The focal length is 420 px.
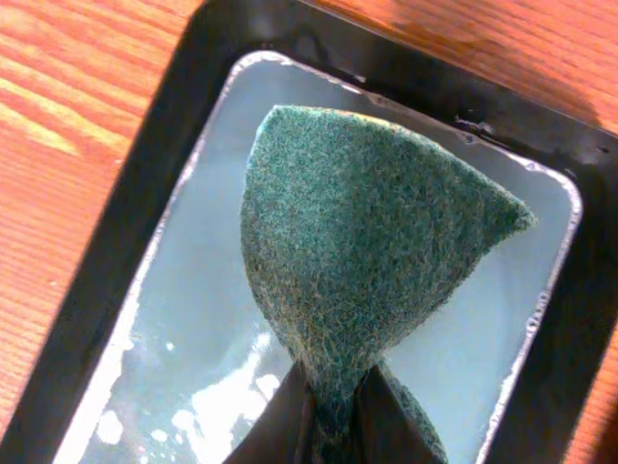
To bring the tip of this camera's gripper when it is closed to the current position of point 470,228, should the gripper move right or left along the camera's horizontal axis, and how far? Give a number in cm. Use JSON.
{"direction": "right", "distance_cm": 2.9}

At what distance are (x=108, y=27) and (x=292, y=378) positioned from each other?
0.634 feet

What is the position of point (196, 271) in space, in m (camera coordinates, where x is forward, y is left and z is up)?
(0.189, 0.050, -0.017)

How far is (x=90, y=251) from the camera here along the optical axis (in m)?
0.19

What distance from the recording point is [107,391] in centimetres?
19.0

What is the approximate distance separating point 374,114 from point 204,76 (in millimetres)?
77

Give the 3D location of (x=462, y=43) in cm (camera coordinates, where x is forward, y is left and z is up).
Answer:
(19.2, -7.2, 8.9)

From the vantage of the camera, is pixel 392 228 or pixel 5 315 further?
pixel 5 315

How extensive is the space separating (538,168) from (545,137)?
0.01m

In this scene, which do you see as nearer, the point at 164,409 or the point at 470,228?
the point at 470,228

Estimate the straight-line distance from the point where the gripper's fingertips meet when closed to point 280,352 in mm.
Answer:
95

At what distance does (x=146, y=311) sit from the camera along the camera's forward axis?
189mm

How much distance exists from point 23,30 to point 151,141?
0.08m

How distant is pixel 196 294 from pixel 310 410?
0.13 meters

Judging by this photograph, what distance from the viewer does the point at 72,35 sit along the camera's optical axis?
0.20 meters

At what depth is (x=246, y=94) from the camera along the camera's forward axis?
0.19 meters

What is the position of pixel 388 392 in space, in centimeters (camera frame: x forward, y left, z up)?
(7.4, -1.4, -2.9)

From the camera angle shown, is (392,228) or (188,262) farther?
(188,262)

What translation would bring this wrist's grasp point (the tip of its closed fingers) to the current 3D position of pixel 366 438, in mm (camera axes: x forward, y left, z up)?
(-34, -4, 3)

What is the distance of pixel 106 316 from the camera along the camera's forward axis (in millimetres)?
190

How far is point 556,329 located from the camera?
17.9 centimetres

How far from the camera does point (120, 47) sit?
0.20 metres

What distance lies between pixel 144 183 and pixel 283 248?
126 millimetres

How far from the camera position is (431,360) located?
0.601 ft

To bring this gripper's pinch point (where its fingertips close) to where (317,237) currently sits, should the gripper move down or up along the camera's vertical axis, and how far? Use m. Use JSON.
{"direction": "up", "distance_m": 0.033}
